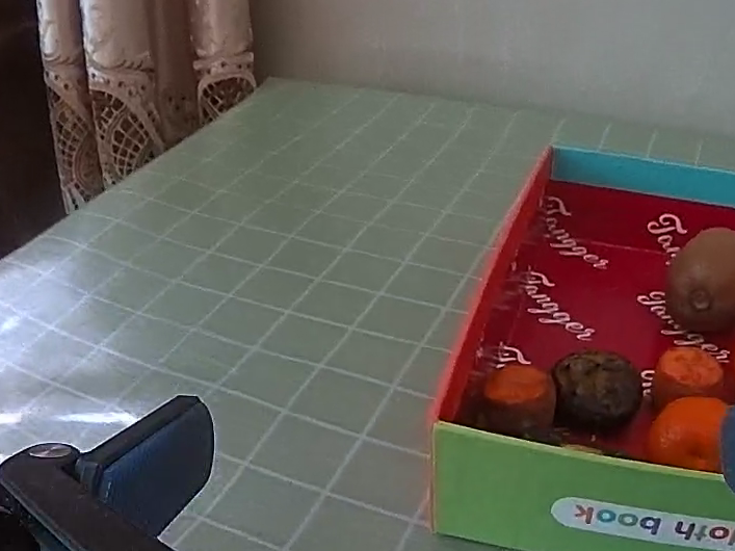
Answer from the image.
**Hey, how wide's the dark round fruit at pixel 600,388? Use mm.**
34 mm

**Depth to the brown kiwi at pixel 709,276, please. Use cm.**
35 cm

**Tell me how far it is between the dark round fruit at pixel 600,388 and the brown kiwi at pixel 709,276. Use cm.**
9 cm

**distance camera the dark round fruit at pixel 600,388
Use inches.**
12 in

